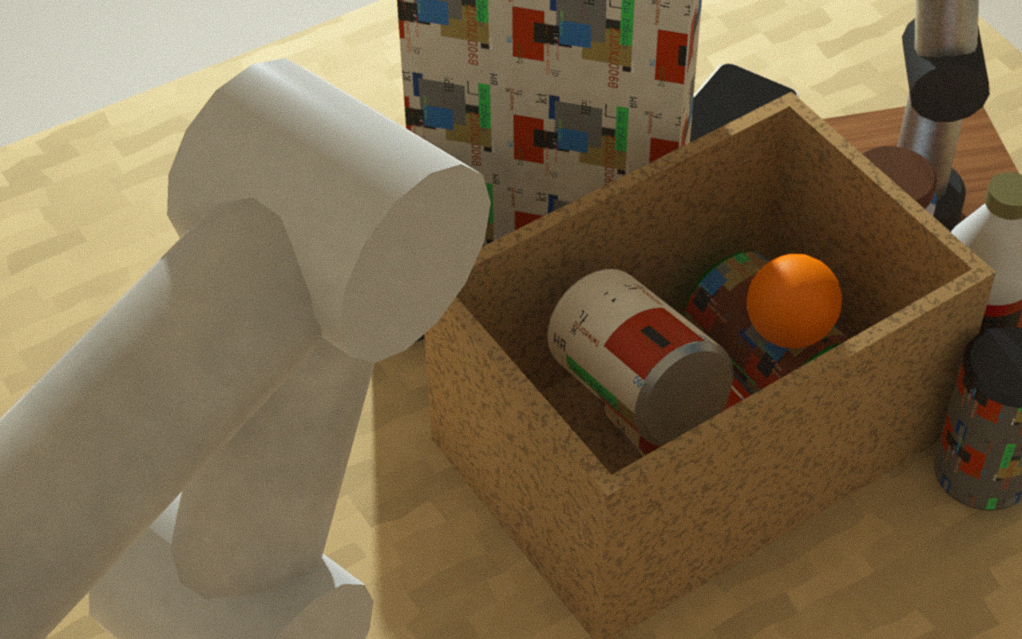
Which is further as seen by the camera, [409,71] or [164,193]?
[164,193]

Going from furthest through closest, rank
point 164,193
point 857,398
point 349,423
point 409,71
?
point 164,193 → point 409,71 → point 857,398 → point 349,423

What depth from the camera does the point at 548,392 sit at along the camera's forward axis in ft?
4.353

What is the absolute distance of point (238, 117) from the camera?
2.781 feet

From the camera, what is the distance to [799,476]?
120.3cm

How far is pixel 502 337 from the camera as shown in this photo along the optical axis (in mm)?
1253

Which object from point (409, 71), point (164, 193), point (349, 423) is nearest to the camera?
point (349, 423)

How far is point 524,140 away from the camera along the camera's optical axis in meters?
1.305

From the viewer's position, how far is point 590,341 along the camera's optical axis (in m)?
1.177

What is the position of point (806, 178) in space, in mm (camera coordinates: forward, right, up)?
(1294, 204, 97)

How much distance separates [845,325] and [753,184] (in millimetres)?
124

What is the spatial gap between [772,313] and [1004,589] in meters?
0.235

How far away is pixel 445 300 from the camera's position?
89.2 cm

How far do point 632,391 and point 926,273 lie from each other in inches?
8.83

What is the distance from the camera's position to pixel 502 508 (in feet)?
4.064

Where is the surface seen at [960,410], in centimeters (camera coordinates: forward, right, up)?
(121.0, 29.0, -5.8)

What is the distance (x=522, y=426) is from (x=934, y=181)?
0.369 m

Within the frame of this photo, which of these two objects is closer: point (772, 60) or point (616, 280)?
point (616, 280)

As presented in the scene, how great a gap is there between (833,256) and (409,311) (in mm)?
519

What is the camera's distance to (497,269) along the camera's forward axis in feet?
3.931

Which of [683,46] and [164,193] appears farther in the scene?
[164,193]

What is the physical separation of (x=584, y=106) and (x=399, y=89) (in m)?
0.307

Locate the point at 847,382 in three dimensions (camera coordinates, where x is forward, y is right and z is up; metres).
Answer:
(1.153, 0.207, -0.039)
